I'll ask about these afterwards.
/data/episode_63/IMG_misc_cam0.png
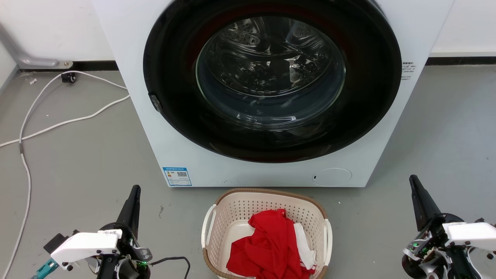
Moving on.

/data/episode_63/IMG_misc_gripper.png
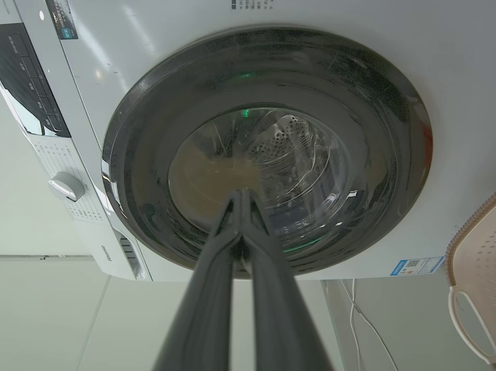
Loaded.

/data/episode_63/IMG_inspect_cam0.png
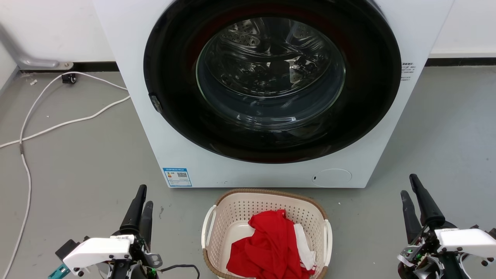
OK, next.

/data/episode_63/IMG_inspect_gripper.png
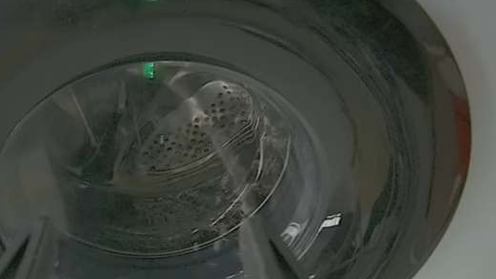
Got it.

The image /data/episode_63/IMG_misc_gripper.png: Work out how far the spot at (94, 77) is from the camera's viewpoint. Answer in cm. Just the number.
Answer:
31.1
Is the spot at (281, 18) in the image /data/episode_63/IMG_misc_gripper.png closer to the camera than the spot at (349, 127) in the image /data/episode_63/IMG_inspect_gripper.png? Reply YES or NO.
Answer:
YES
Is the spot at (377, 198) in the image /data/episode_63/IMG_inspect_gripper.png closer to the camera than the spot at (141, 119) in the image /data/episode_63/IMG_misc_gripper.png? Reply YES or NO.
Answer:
NO
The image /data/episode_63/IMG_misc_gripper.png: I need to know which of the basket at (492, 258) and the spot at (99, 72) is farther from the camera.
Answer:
basket at (492, 258)
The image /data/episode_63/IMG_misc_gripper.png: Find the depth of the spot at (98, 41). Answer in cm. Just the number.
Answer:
28.6
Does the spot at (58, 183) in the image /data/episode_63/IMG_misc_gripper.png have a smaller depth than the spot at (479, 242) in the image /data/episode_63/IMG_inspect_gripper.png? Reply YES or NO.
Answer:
YES
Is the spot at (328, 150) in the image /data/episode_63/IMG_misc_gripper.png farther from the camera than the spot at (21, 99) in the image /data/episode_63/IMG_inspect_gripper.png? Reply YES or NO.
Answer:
YES
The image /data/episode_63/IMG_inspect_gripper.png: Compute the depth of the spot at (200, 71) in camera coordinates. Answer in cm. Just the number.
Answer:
39.9
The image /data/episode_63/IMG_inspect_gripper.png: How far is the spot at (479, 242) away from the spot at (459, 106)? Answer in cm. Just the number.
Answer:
23.0
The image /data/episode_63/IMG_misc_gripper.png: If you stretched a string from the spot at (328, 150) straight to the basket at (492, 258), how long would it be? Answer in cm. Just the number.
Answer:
35.7
